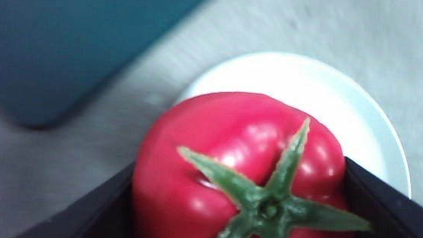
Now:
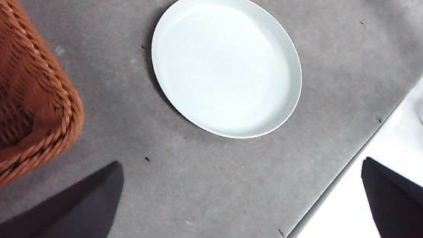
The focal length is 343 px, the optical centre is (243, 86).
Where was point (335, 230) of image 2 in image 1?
out of view
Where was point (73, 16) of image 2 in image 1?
[36, 180]
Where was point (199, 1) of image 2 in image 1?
[215, 84]
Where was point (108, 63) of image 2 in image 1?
out of view
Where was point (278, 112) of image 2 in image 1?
hidden
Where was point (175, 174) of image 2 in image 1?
out of view
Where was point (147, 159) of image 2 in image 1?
out of view
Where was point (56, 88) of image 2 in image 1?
out of view
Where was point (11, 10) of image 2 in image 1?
out of view
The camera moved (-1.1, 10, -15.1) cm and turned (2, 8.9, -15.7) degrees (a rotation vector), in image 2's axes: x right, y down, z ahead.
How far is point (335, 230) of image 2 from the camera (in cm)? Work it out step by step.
In image 1: out of view, so can't triangulate
Depth by eye ≈ 39.4 cm
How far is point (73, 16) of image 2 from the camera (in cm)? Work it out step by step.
In image 1: (36, 180)
Lens distortion: small
With the camera's turn undone = (36, 180) rotated by (-2, -8.9, 15.7) degrees = (-69, 130)
Shift in x = -69 − 73 = -142 px
Pixels from centre = -69 − 243 = -312 px
Depth = (focal length × move right − pixels from centre × move ahead) / shift = (343 × (-1.1) − (-312) × (-15.1)) / (-142) = (-377.3 − 4711.2) / (-142) = -5088.5 / (-142) = 35.8 cm
